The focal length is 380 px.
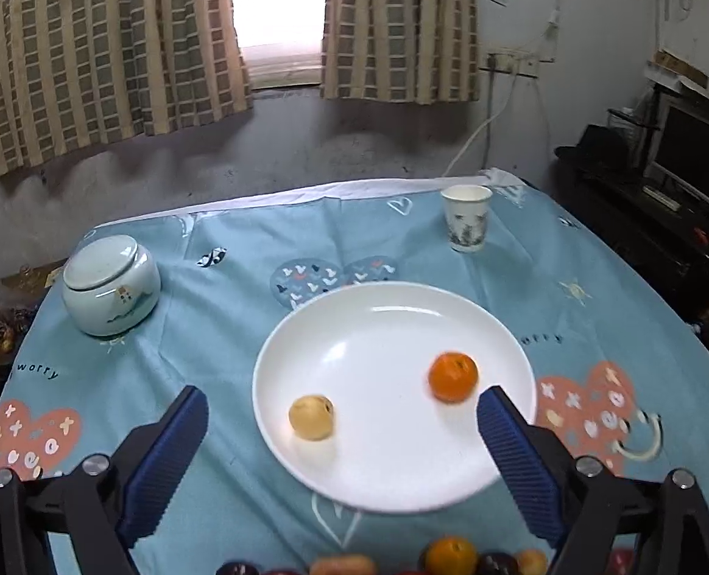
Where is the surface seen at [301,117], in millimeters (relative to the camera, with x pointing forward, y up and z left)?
(995, 490, 149)

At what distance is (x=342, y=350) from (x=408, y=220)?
0.278 metres

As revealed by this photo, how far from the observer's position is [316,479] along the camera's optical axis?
250 mm

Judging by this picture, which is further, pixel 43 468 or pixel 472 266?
pixel 472 266

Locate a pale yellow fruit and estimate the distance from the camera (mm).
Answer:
(311, 415), 282 mm

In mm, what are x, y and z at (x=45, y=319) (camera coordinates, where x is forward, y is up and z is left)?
(385, -45, 425)

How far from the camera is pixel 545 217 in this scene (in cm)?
57.6

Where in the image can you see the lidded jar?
(110, 285)

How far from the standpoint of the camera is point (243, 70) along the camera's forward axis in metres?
0.844

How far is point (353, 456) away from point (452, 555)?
11.9 centimetres

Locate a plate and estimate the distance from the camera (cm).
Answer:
(390, 477), 26.8 cm

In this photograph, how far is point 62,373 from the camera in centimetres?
32.9

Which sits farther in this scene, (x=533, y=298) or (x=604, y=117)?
(x=604, y=117)

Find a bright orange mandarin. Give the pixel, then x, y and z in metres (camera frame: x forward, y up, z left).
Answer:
(454, 377), at (0.307, -0.077, -0.086)

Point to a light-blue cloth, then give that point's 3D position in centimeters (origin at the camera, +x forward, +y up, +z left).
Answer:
[231,496], at (25.4, -16.7, 9.7)

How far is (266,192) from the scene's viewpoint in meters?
1.110

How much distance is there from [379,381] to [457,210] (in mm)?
266

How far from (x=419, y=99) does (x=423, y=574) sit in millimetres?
952

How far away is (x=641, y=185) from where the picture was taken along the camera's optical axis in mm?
938

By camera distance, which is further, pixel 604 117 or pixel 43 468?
pixel 604 117

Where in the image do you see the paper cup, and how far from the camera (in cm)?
[465, 218], 48.8 cm

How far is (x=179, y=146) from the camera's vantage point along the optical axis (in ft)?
3.118

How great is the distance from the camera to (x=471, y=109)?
1073mm
